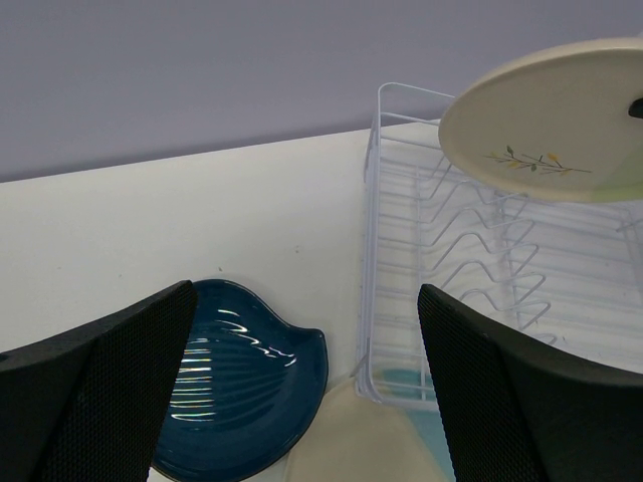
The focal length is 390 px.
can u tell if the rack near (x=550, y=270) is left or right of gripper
right
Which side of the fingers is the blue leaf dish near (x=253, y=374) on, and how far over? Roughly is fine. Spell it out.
five centimetres left
